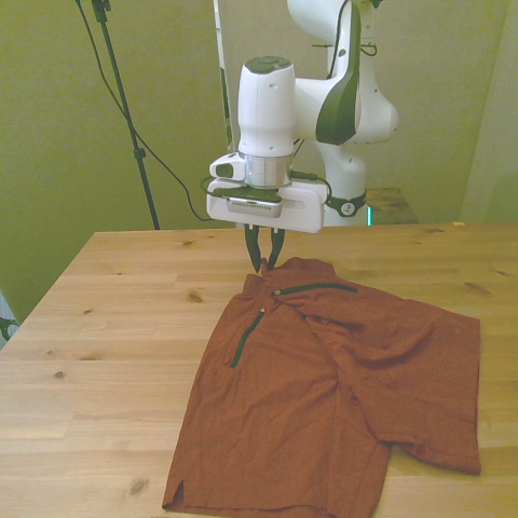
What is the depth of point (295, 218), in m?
0.689
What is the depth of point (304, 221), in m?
0.688
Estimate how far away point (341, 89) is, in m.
0.648
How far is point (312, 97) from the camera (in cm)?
65.3
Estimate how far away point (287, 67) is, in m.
0.591
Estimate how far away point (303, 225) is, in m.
0.691
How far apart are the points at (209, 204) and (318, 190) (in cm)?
18.8
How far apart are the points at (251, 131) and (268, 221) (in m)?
0.155
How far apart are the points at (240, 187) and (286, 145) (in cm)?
10.3
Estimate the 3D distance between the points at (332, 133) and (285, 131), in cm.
8.4
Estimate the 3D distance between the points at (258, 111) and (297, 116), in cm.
9.1
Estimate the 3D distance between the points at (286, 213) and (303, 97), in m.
0.181
